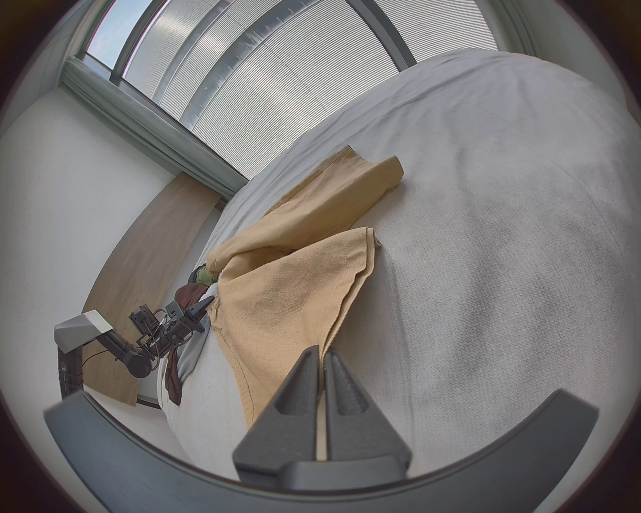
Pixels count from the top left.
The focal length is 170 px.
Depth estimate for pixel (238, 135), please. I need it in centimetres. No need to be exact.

102cm

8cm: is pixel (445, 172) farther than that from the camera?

yep

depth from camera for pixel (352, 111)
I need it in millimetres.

555mm

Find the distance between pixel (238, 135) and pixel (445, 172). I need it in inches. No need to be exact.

54in

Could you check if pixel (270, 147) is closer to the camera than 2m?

yep

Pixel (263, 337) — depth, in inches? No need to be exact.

5in

